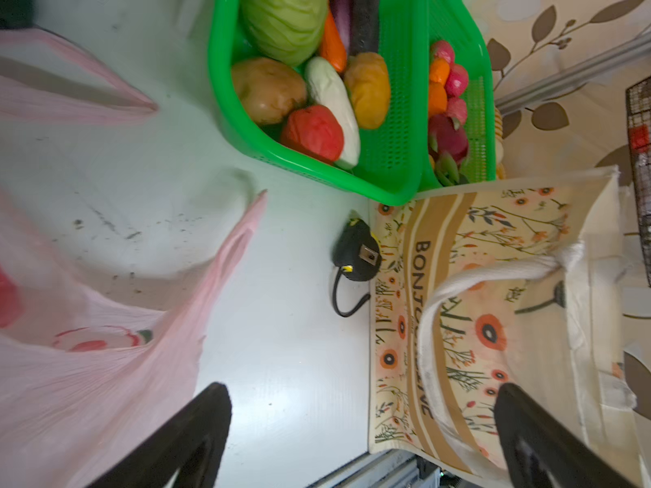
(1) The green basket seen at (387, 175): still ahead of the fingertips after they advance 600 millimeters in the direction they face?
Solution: No
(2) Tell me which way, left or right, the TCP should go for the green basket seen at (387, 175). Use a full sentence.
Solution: To center on the green basket seen at (387, 175), the arm must translate right.
